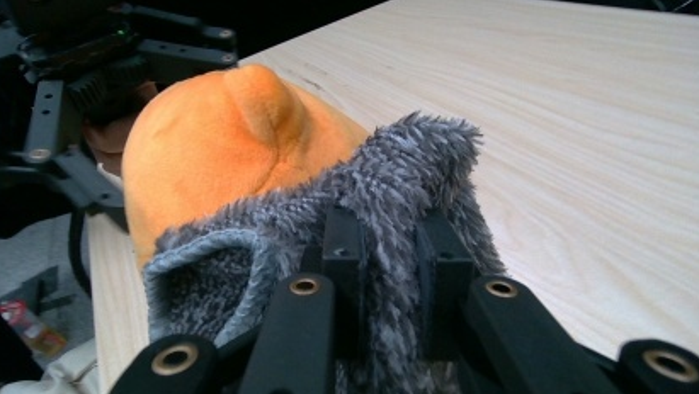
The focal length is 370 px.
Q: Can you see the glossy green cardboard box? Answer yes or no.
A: no
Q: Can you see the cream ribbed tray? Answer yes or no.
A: no
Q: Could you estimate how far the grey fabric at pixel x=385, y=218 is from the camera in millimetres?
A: 88 millimetres
